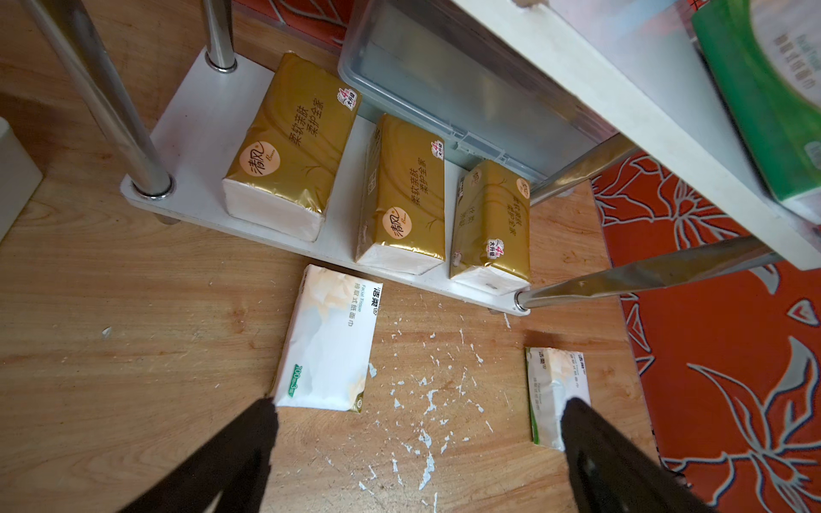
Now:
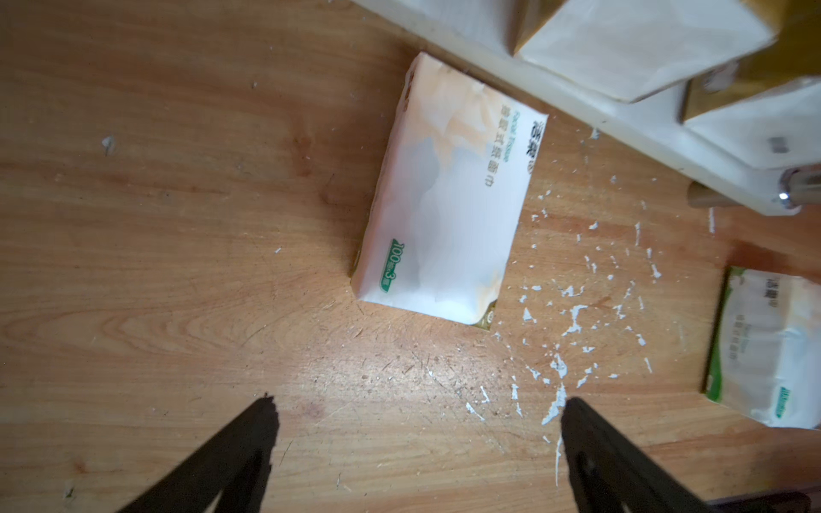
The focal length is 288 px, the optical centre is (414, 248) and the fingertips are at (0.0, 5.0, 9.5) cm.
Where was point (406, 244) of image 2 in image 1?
[303, 366]
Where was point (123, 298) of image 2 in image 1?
[93, 441]
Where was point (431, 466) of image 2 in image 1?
out of view
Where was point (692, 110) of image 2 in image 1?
[452, 273]
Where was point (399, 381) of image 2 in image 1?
[305, 472]
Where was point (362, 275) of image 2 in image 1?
[276, 390]
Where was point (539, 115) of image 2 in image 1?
[377, 284]
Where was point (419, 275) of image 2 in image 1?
[312, 383]
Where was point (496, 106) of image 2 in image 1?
[351, 284]
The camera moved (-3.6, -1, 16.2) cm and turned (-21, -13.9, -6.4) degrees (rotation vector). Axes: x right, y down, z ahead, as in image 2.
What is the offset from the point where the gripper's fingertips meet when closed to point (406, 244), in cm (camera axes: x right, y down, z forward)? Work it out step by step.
Same point in image 1: (303, 366)
Lens distortion: small
With the camera's turn undone = (303, 366) rotated by (21, 13.9, 6.4) degrees = (378, 243)
Disparity in x = 378 - 406 = -28 px
Pixels from centre = 378 - 414 = -36 px
Depth = (focal length * move right - pixels from centre * move ahead) / disparity = (288 * (-3.6) - (-36) * 16.2) / (-28) = (-1036.8 - (-583.2)) / (-28) = -453.6 / (-28) = 16.2 cm
Right of the camera = (x - centre x) * depth / focal length = (406 - 414) * 16.2 / 288 = -0.4 cm
Down from the camera = (y - centre y) * depth / focal length = (244 - 248) * 16.2 / 288 = -0.2 cm
Offset = (right, down, depth) - fingertips = (-0.4, -0.2, 16.2) - (0.0, 5.0, 9.5) = (-0.4, -5.2, 6.7) cm
Between the fingers? no
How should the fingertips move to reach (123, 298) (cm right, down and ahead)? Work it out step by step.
Same point in image 1: (93, 441)
Lens distortion: small
With the camera's turn undone = (93, 441) rotated by (21, 13.9, 6.4) degrees = (235, 271)
Disparity in x = 235 - 123 = 112 px
Pixels from centre = 235 - 414 = -179 px
Depth = (focal length * move right - pixels from centre * move ahead) / disparity = (288 * (-3.6) - (-179) * 16.2) / 112 = (-1036.8 - (-2899.8)) / 112 = 1863 / 112 = 16.6 cm
Right of the camera ≈ -16.9 cm
Down from the camera ≈ 2.7 cm
Offset = (right, down, depth) - fingertips = (-16.9, 2.7, 16.6) - (0.0, 5.0, 9.5) = (-16.9, -2.3, 7.1) cm
Between the fingers? no
